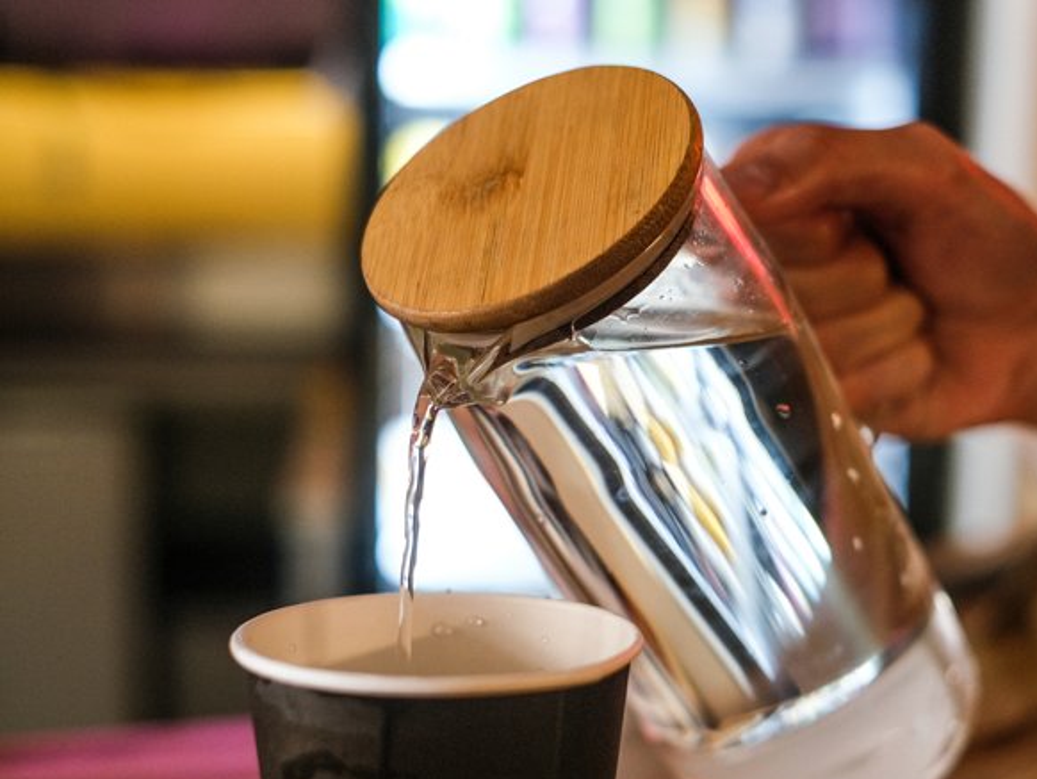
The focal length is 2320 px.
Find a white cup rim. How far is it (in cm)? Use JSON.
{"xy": [376, 626], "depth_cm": 53.9}
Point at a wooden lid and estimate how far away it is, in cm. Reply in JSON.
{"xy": [537, 202], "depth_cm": 51.7}
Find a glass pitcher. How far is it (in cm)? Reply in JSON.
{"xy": [677, 451], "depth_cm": 55.5}
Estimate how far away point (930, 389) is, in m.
0.758
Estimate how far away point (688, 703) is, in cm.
58.8
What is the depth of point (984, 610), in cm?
93.0
